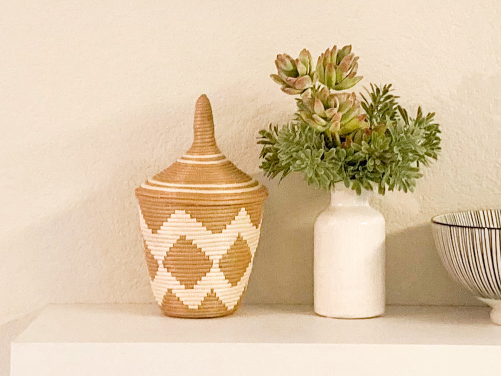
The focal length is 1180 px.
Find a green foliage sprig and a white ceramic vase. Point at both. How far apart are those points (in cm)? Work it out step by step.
Green foliage sprig: pixel (346, 128), depth ≈ 111.3 cm
White ceramic vase: pixel (349, 258), depth ≈ 113.6 cm
Difference in the image plane ≈ 12.2 cm
Depth difference = 113.6 - 111.3 = 2.3 cm
Total distance = √(difference in the image plane² + depth difference²) = √(12.2² + 2.3²) = 12.4 cm
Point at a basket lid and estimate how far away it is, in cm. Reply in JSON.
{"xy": [204, 171], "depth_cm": 112.4}
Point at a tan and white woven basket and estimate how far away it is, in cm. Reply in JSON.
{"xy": [201, 227], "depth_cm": 110.8}
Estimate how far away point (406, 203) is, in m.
1.223
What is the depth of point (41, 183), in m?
1.218
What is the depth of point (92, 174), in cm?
122.0
